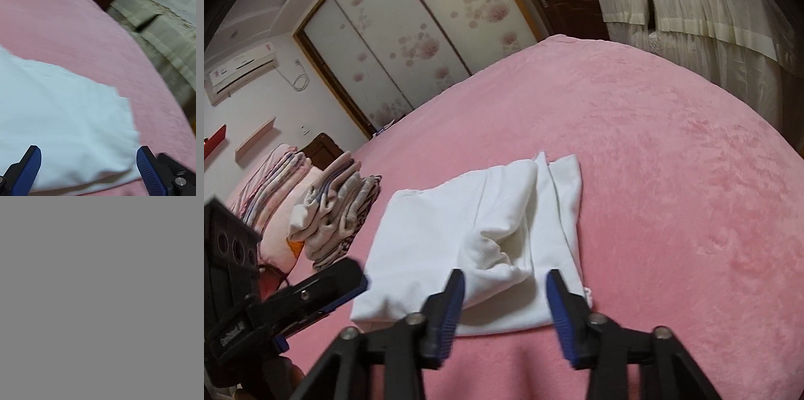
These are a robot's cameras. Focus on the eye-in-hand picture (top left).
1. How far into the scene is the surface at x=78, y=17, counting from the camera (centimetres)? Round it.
64
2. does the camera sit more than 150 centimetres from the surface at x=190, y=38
No
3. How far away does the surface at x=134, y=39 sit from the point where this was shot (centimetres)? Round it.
137
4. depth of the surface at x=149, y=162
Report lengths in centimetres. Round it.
9
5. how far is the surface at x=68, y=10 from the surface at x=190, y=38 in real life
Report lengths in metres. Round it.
0.88
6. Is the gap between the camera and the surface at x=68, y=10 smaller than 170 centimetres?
Yes
